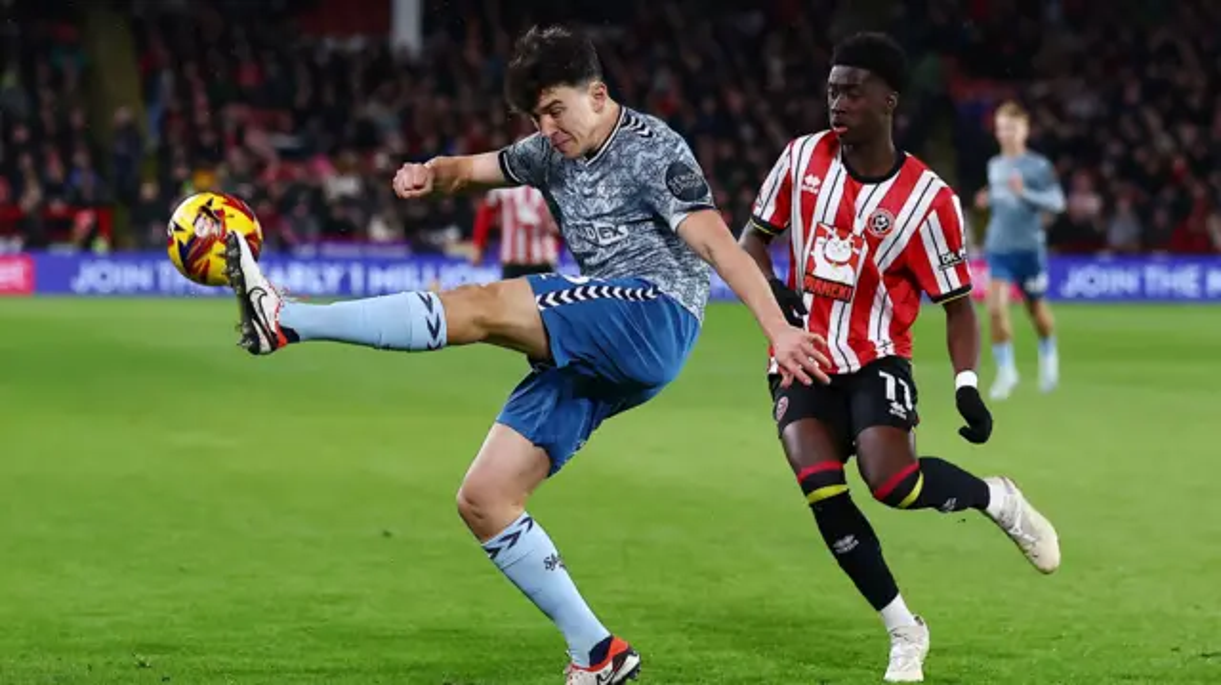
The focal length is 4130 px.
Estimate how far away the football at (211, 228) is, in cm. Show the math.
Endpoints: (166, 239), (263, 239)
True span ~ 26.9 cm
Apparent span = 263 - 166 = 97 px
Depth = focal length * true span / apparent span = 4130 * 26.9 / 97 = 1145.3 cm
